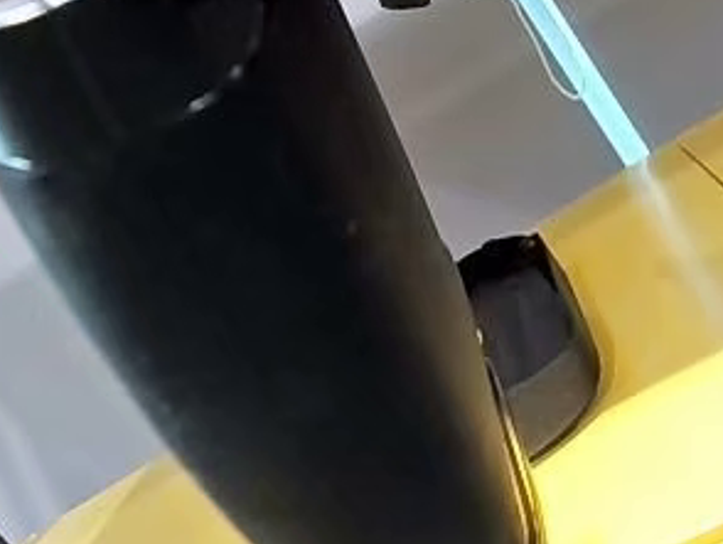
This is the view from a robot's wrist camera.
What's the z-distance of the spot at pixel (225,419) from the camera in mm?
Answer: Its depth is about 73mm.
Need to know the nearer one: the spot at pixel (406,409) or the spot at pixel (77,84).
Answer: That would be the spot at pixel (77,84).
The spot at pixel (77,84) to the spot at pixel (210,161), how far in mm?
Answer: I get 11mm.
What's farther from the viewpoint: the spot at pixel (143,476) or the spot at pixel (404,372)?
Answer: The spot at pixel (143,476) is further.
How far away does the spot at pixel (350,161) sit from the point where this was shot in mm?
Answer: 67mm.
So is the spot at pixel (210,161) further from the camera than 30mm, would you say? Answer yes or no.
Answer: yes
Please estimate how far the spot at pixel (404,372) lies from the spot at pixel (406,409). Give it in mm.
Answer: It comes to 4mm.
